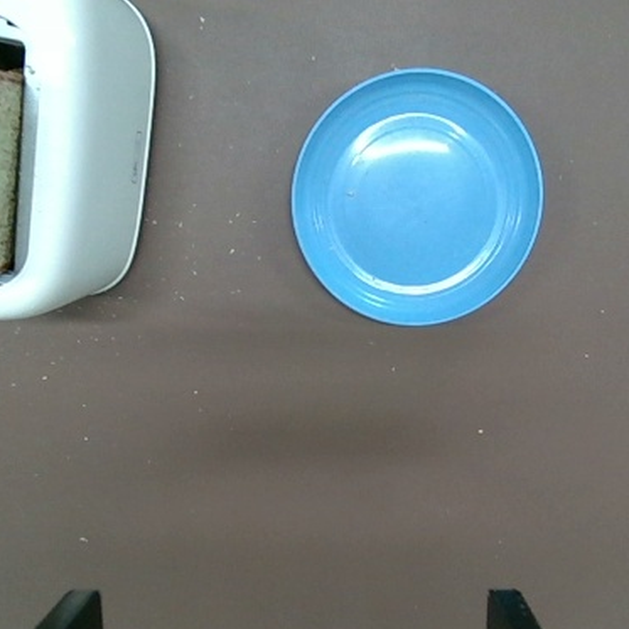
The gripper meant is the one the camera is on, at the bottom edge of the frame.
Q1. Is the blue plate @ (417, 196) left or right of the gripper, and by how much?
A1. 7.4 centimeters to the right to line up with the blue plate @ (417, 196).

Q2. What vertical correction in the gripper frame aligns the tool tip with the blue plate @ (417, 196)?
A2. For the arm to point straight at the blue plate @ (417, 196), its up/down shift in gripper coordinates is 16.0 centimeters up.

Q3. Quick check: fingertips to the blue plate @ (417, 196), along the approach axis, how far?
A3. 38.2 centimeters or so.

